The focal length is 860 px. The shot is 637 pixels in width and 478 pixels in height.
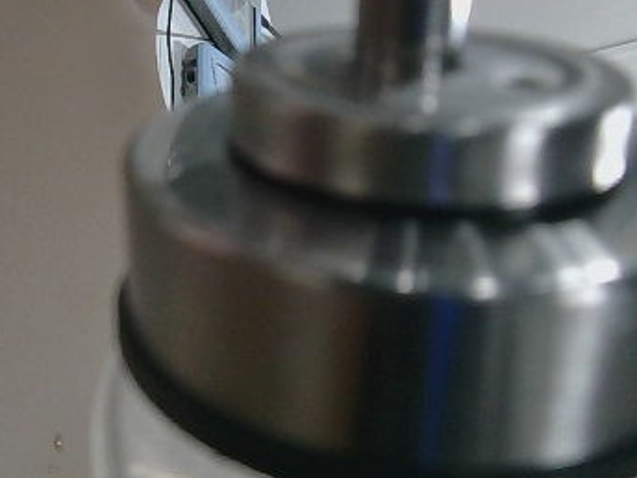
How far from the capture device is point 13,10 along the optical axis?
1.440ft

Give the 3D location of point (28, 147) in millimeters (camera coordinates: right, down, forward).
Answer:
(-147, -47, 428)

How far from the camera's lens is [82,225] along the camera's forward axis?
0.463 meters

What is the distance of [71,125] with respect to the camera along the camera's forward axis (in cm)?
47.2

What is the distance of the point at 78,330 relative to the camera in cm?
43.9

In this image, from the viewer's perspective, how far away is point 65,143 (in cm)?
46.2

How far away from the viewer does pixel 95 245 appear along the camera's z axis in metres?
0.472

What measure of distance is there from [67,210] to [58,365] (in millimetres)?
86

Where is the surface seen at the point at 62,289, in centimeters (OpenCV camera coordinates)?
(-13.2, 2.6, 43.3)

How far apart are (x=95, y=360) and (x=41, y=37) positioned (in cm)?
17.7

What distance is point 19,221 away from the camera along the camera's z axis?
1.344ft

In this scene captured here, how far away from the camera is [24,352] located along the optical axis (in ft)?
1.289

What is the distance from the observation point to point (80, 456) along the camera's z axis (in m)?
0.419

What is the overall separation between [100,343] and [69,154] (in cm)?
10.5

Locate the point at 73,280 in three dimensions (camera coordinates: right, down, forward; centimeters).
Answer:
(-12.9, 2.2, 44.4)
